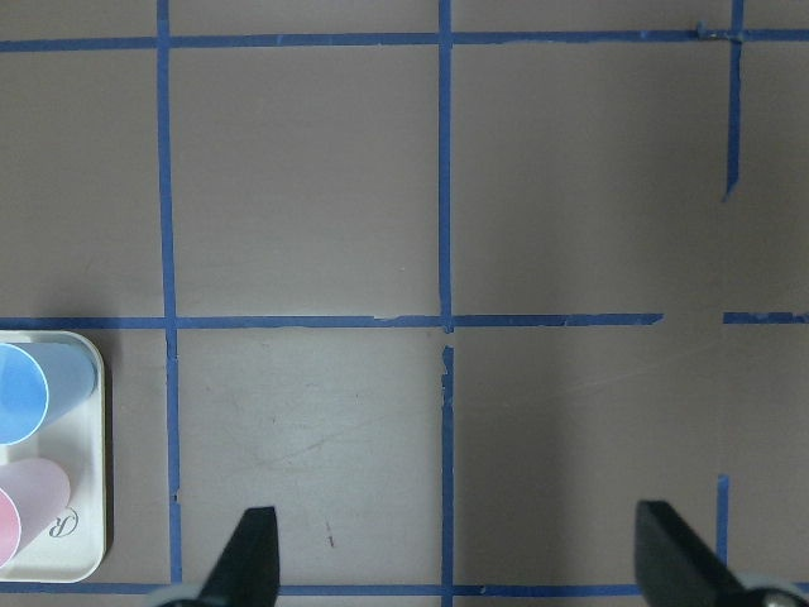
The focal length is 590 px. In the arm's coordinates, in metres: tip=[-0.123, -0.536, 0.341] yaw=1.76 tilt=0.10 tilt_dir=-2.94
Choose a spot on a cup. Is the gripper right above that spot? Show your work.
Cup: at (46, 378)
Where the gripper would land: (427, 368)
Gap right in the picture ≈ -0.280 m
Gap up in the picture ≈ 0.009 m
Picture right, in the arm's axes = (cos(yaw), sin(yaw)) = (cos(1.76), sin(1.76)) = (-0.188, 0.982)
Picture up, in the arm's axes = (-sin(yaw), cos(yaw)) = (-0.982, -0.188)
Move = gap right * picture right + gap up * picture up = -0.280 * (-0.188, 0.982) + 0.009 * (-0.982, -0.188) = (0.044, -0.277) m
Goal = tip + move = (-0.123, -0.536) + (0.044, -0.277) = (-0.079, -0.813) m
Length of the move = sqrt(0.044^2 + (-0.277)^2) = 0.280 m
Lined up (within 0.02 m)? 0.280 >= 0.02, so no
